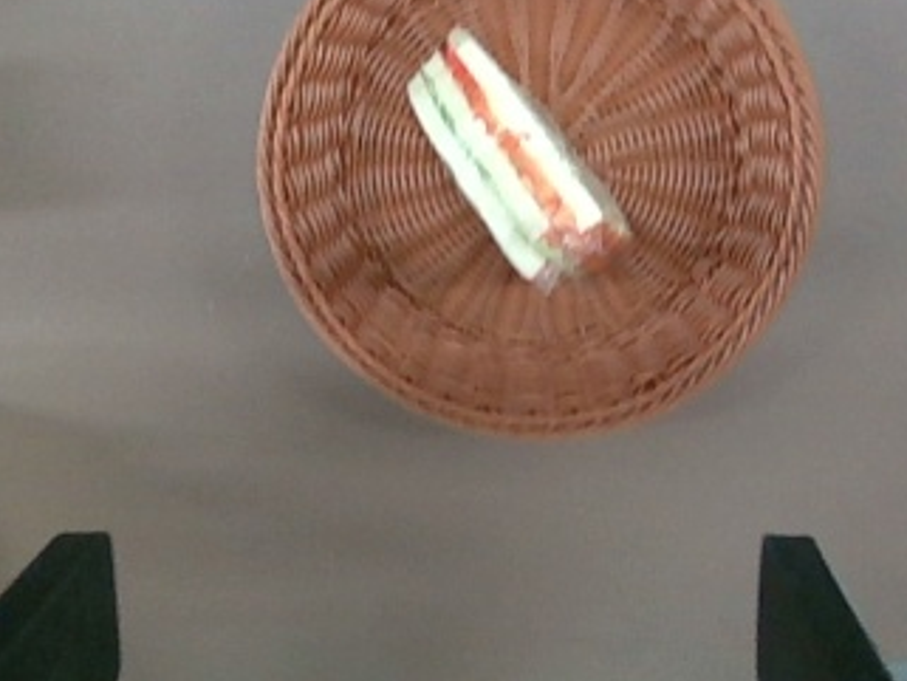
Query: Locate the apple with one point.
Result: I can't see the apple here.
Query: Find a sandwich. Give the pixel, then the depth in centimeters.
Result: (515, 168), 51.1 centimetres
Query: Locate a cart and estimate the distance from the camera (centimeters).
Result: I don't see the cart anywhere in the frame.
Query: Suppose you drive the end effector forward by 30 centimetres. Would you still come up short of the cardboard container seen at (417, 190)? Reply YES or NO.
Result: I can't find the cardboard container in this picture.
